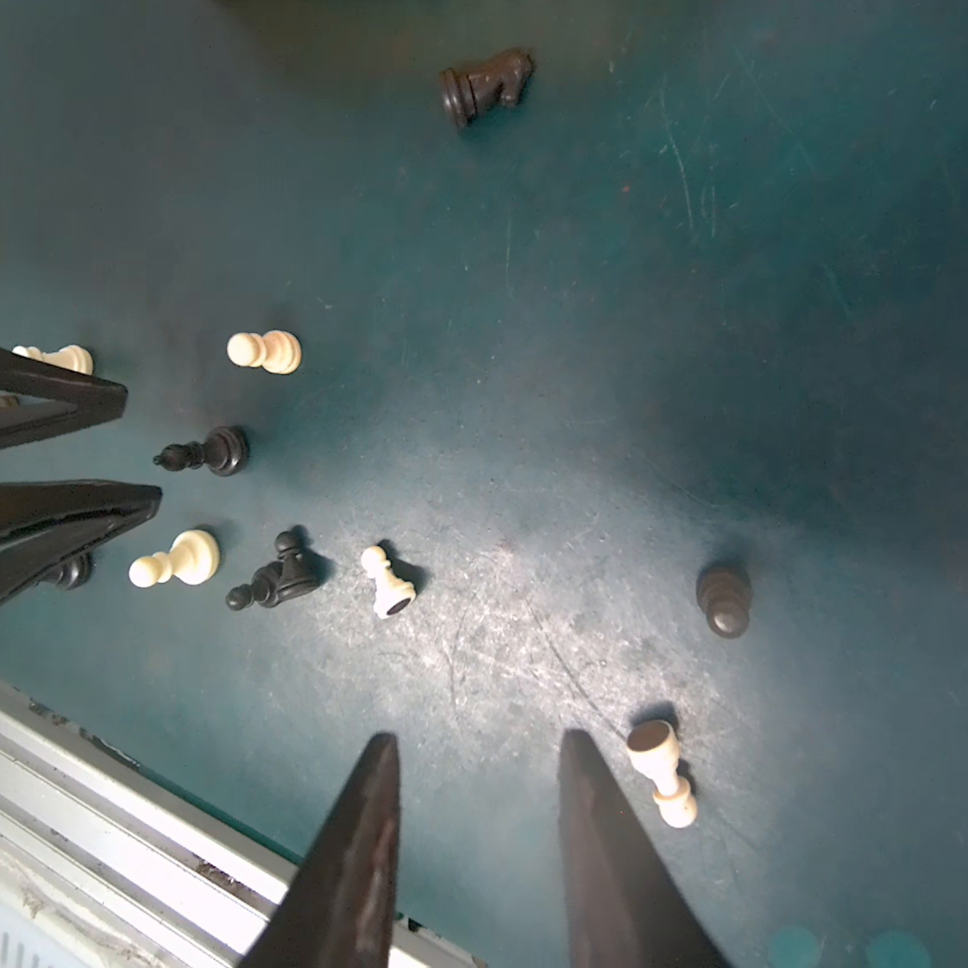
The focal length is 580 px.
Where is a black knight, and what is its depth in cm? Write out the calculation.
Pixel: (487, 86)
Opposite edges: (442, 102), (531, 74)
Size in pixels = sqrt((531 - 442)^2 + (102 - 74)^2) = 93 px
Actual size ≈ 3.1 cm
Depth = focal length * actual size / size in pixels = 580 * 3.1 / 93 = 19.3 cm
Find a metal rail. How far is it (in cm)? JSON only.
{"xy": [89, 794], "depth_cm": 28.4}
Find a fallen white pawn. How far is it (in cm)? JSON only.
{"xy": [659, 766], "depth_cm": 18.2}
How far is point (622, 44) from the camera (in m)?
0.19
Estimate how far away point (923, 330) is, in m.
0.17
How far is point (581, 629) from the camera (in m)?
0.20
